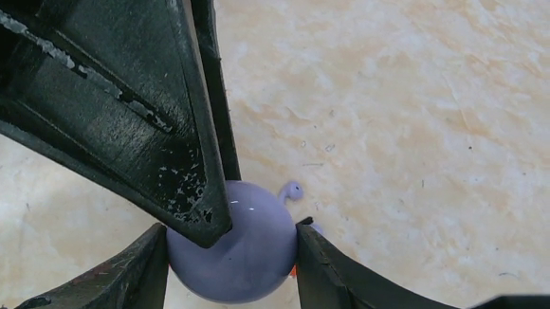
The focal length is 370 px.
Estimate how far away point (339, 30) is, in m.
0.402
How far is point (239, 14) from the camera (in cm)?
39.3
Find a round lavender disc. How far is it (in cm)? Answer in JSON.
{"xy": [249, 263], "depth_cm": 13.0}
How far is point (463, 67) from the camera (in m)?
0.404
